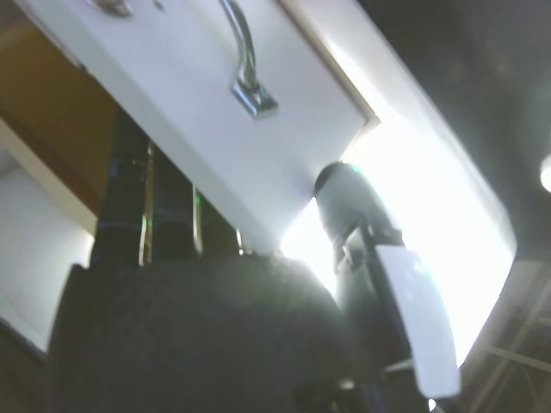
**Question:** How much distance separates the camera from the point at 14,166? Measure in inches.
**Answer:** Approximately 14 in.

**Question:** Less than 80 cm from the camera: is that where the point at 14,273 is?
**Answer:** yes

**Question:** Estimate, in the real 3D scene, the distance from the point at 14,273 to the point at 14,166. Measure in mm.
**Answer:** roughly 144 mm

